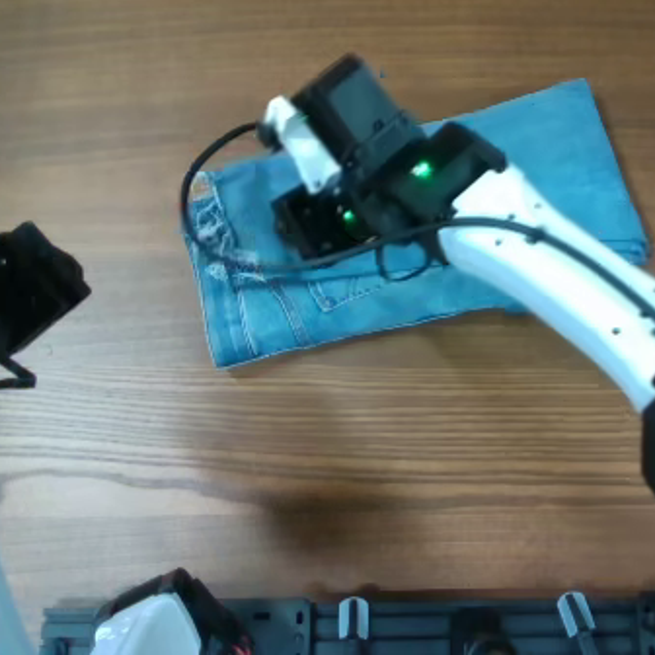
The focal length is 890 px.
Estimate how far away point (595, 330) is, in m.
0.497
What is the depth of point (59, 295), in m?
0.603
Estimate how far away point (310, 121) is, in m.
0.624
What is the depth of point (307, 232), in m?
0.705
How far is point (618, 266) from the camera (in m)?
0.508
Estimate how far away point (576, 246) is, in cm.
51.8
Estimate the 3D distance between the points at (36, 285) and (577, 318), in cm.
36.4
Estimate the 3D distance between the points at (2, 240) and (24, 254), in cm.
1.6
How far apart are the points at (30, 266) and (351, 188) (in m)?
0.229
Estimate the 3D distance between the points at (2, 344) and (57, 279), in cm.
5.8
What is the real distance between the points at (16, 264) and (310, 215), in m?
0.217
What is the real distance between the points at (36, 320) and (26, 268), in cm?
3.6
